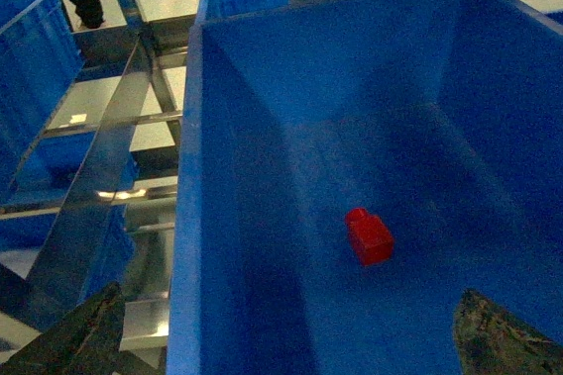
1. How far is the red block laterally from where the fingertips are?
Approximately 0.106m to the right.
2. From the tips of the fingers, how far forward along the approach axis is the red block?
0.250m in the pointing direction.
